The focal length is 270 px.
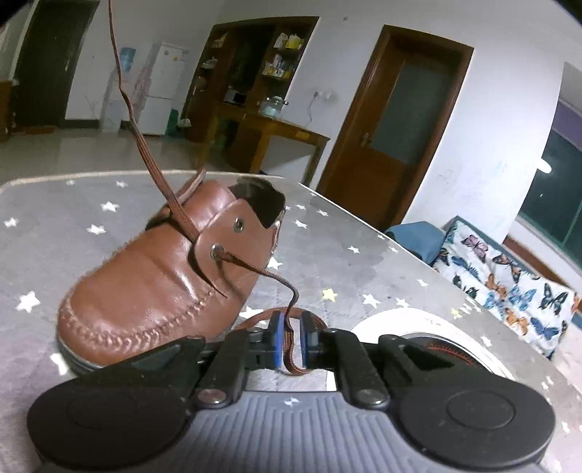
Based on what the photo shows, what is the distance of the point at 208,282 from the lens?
0.616 feet

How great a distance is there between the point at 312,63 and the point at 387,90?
2.727 feet

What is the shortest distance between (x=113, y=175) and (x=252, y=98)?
10.162ft

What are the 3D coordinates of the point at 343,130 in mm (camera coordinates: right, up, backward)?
(470, 1086, -2231)

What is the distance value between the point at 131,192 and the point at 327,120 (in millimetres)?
2343

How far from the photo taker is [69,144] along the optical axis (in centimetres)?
220.8

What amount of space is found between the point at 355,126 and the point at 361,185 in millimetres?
562

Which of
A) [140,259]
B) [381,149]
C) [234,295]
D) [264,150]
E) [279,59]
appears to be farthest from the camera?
[279,59]

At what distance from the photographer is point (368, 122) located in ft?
7.307

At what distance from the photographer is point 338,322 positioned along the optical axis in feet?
0.926

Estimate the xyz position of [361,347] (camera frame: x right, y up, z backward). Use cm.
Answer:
(2.4, -3.3, -8.7)

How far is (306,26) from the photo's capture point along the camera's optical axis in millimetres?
2260

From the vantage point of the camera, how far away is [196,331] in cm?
16.7

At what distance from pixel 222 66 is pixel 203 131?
110.3cm

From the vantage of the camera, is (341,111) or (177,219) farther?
(341,111)

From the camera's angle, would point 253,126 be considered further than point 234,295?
Yes

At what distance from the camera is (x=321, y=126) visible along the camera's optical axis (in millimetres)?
2375

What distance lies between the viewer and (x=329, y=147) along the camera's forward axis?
92.86 inches

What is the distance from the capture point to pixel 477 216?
1621 millimetres

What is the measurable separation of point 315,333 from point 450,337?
328mm

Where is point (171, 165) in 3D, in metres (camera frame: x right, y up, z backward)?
(-1.273, 0.919, -2.580)

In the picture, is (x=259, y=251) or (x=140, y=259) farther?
(x=259, y=251)

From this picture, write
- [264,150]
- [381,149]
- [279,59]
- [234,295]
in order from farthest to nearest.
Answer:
[279,59] → [381,149] → [264,150] → [234,295]
